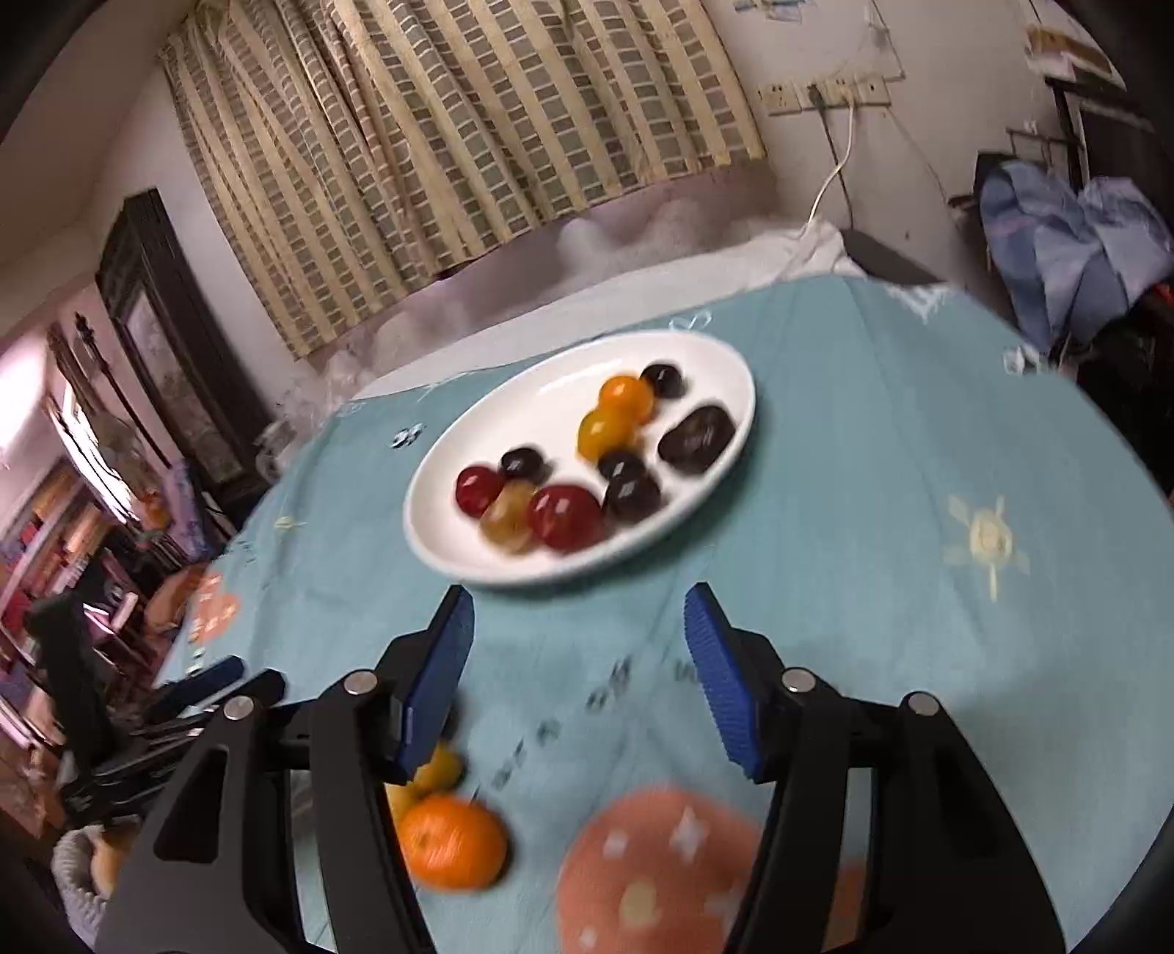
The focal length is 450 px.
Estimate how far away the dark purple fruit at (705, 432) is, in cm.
25.1
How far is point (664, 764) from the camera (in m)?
0.143
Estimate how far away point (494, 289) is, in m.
1.105
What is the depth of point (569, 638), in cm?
21.2
